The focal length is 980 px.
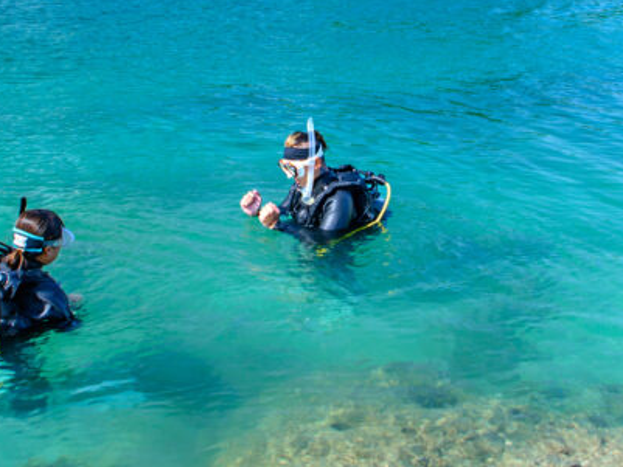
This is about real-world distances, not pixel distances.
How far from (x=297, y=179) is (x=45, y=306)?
9.84 ft

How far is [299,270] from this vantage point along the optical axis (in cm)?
932

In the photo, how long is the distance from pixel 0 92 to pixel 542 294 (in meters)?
10.0

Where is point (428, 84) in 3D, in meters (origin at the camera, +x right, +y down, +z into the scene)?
(1.96, -2.53, 16.49)

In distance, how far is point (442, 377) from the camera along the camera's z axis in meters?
7.50

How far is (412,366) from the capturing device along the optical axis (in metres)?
7.66

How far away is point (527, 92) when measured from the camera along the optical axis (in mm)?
15788

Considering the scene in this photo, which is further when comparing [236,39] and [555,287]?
[236,39]

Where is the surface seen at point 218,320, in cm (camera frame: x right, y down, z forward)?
(-80, 73, 842)

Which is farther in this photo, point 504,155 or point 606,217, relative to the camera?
point 504,155

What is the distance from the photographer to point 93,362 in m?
7.64

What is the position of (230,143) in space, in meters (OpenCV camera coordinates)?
(-1.09, -1.21, 13.05)

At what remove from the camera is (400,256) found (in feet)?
31.7

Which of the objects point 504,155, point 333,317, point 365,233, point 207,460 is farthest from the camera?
point 504,155

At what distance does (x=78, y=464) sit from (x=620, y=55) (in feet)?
48.7

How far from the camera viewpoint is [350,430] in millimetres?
6737

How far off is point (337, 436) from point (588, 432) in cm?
166

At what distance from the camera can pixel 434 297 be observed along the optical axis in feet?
29.0

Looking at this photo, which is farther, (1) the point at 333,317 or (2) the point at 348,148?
(2) the point at 348,148

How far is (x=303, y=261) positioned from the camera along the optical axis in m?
9.49

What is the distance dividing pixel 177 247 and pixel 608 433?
4664 millimetres

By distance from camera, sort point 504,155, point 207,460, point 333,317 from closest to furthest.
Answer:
point 207,460 < point 333,317 < point 504,155

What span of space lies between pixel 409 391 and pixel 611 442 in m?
1.44
